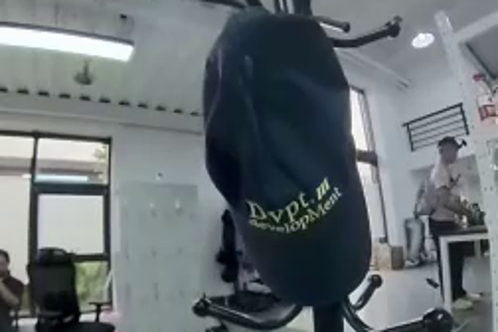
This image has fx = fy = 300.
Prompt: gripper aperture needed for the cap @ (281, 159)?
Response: 11.4 cm wide.

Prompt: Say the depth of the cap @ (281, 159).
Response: Maybe 20.6 cm.

